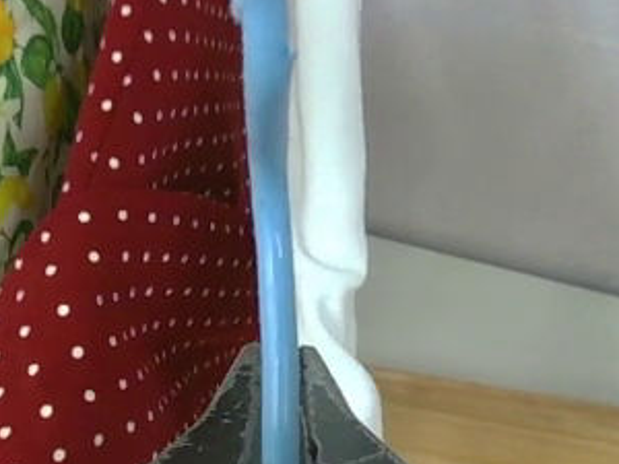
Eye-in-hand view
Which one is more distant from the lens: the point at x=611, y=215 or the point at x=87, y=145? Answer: The point at x=611, y=215
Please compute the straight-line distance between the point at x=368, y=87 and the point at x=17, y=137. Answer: Approximately 11.1 inches
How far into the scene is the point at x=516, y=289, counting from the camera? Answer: Approximately 25.5 inches
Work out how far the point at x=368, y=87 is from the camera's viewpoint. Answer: Approximately 20.9 inches
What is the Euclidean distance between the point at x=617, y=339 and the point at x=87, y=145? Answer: Approximately 18.7 inches
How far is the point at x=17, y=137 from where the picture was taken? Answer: Approximately 11.4 inches
